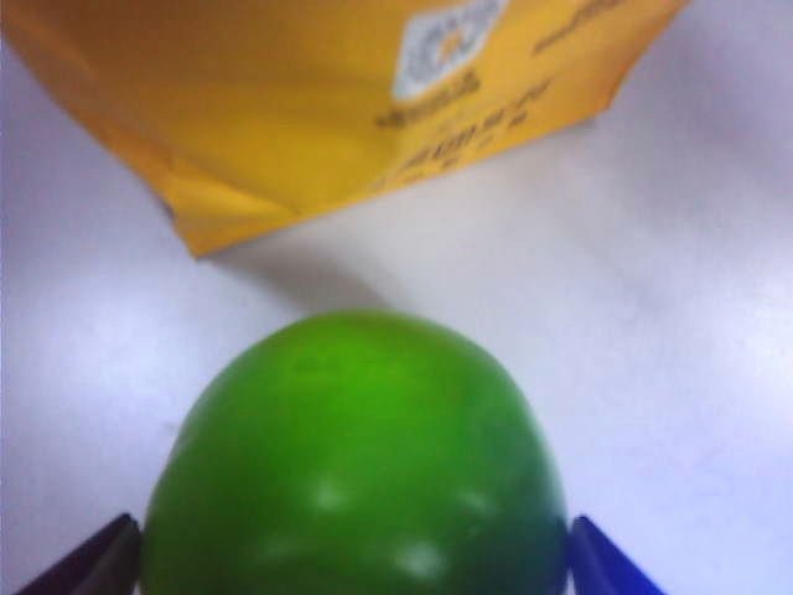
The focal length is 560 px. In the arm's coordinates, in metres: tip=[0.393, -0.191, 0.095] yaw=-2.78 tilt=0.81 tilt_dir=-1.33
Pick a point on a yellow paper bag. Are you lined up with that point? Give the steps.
Yellow paper bag: pixel (265, 114)
Spot straight below the gripper: (351, 524)
Error right in the image ≈ -0.017 m
Error up in the image ≈ 0.062 m
Image right, in the arm's axes = (cos(yaw), sin(yaw)) = (cos(-2.78), sin(-2.78)) = (-0.935, -0.354)
Image up, in the arm's axes = (-sin(yaw), cos(yaw)) = (0.354, -0.935)
Move = error right × image right + error up × image up = -0.017 × (-0.935, -0.354) + 0.062 × (0.354, -0.935) = (0.038, -0.052) m
Goal = tip + move = (0.393, -0.191) + (0.038, -0.052) = (0.431, -0.243) m
Distance to move = √(0.038² + (-0.052)²) = 0.064 m
Lined up (within 0.02 m)? 0.064 ≥ 0.02, so no
